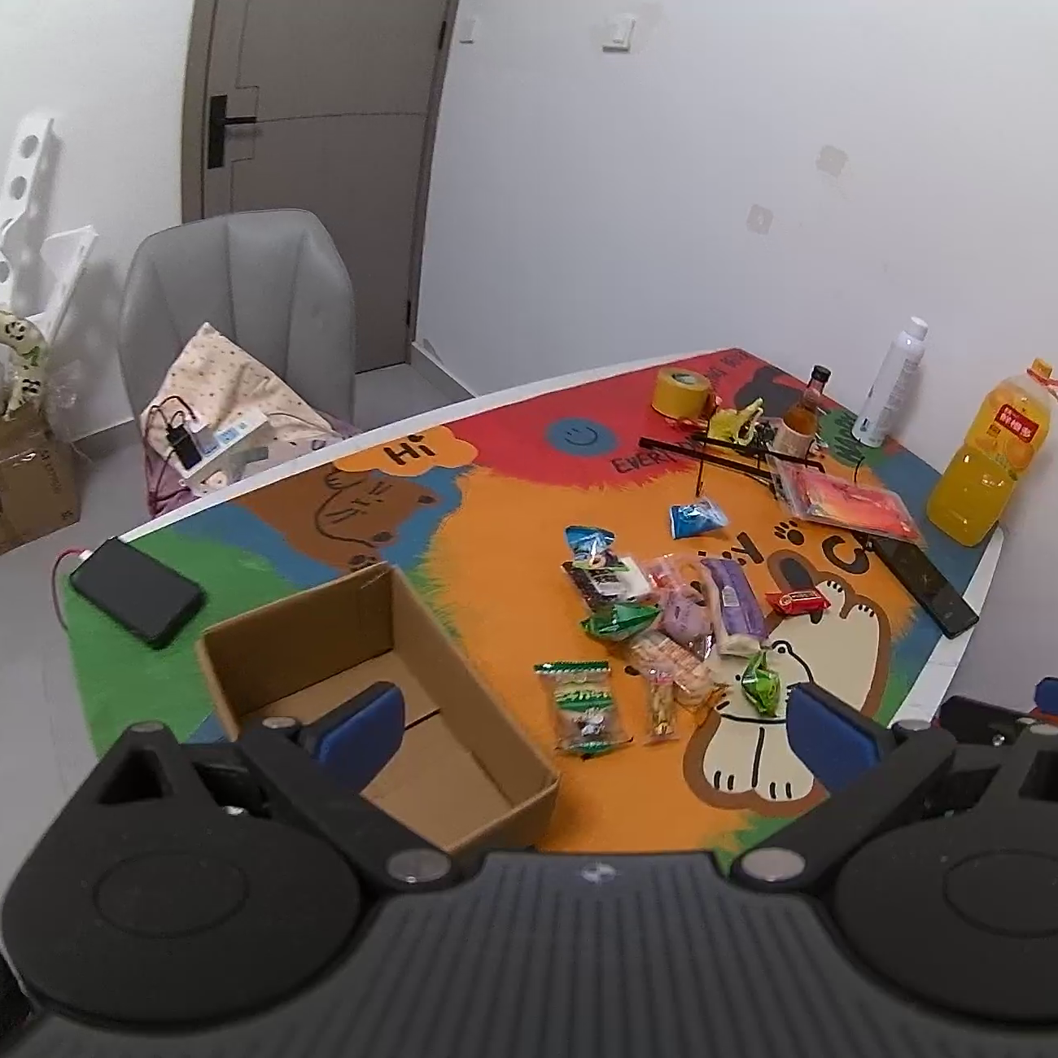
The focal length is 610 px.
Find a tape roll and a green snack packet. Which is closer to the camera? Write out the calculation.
Tape roll: pixel (682, 393), depth ~ 84.4 cm
Green snack packet: pixel (583, 706), depth ~ 46.2 cm
Compare the depths: 46.2 < 84.4
Answer: green snack packet
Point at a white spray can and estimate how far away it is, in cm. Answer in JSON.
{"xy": [892, 383], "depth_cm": 88.0}
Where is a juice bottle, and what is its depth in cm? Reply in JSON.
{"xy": [990, 456], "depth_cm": 71.2}
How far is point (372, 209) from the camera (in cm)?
179.2
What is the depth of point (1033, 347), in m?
0.767
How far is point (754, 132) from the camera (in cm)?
98.4
